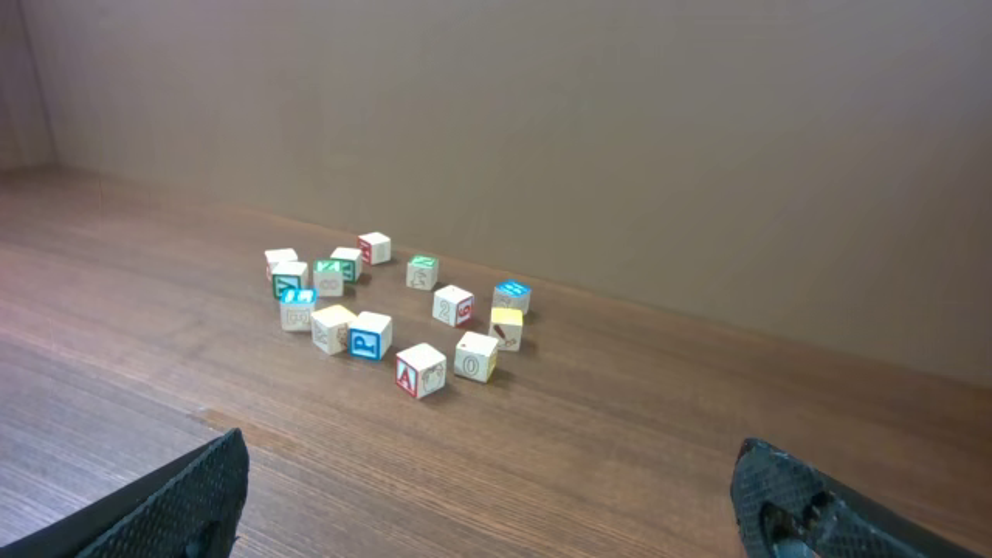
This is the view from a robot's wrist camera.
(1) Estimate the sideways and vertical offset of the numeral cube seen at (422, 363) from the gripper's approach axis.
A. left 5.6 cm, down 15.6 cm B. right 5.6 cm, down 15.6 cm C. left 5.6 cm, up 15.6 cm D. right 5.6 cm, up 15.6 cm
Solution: A. left 5.6 cm, down 15.6 cm
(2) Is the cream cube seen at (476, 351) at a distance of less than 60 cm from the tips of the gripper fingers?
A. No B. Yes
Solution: B. Yes
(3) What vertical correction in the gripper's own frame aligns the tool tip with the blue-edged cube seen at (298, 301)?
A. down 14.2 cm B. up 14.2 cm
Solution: A. down 14.2 cm
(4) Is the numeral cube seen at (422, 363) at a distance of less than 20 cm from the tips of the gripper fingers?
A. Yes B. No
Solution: B. No
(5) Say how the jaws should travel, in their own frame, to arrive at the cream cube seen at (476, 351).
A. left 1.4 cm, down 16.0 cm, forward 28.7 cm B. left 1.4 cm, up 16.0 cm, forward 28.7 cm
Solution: A. left 1.4 cm, down 16.0 cm, forward 28.7 cm
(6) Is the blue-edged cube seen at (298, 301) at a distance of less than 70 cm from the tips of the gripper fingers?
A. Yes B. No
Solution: A. Yes
